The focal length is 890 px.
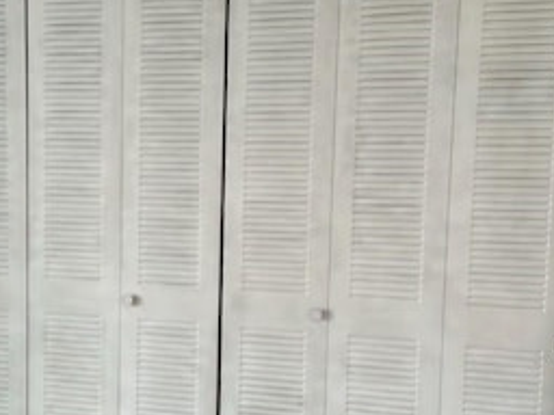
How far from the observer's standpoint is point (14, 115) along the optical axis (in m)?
3.28

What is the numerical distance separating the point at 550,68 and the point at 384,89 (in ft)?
1.66

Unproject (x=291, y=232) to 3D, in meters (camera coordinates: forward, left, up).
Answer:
(3.10, -0.04, -0.09)

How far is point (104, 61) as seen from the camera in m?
3.21

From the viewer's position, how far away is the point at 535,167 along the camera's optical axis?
9.65 feet

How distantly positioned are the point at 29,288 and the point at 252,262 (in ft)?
2.89

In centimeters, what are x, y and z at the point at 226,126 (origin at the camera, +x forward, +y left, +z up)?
(312, 18, 28)

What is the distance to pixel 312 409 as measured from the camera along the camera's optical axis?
10.2ft

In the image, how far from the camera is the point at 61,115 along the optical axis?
3.24 m

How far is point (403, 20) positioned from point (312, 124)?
0.44m

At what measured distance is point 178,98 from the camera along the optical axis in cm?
316

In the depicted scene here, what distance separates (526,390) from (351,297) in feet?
2.06

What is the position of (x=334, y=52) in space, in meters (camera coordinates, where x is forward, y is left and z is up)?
(3.05, -0.18, 0.51)

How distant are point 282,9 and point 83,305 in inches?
50.5

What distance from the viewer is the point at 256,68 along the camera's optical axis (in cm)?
310

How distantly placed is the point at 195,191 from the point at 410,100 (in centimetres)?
79

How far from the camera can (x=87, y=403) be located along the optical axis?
326 cm

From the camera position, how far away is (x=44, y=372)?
329cm
